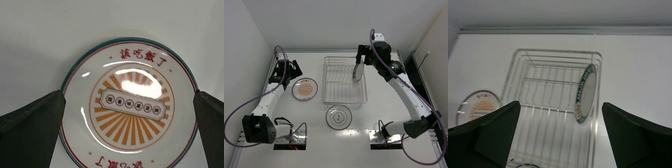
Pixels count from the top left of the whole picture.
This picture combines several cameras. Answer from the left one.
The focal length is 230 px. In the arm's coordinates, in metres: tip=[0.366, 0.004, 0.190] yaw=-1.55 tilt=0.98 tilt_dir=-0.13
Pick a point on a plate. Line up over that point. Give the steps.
Plate: at (129, 110)
Going straight down, the gripper lands at: (104, 91)
Gap right in the picture: about 0.035 m
Gap up in the picture: about -0.028 m
Picture right, in the arm's axes = (cos(yaw), sin(yaw)) = (cos(-1.55), sin(-1.55)) = (0.021, -1.000)
Picture up, in the arm's axes = (-sin(yaw), cos(yaw)) = (1.000, 0.021)
Move = gap right * picture right + gap up * picture up = 0.035 * (0.021, -1.000) + (-0.028) * (1.000, 0.021) = (-0.027, -0.036) m
Target = tip + move = (0.366, 0.004) + (-0.027, -0.036) = (0.339, -0.032) m
Distance to move = sqrt((-0.027)^2 + (-0.036)^2) = 0.045 m
Lined up to begin with (within 0.02 m)? 0.045 >= 0.02, so no
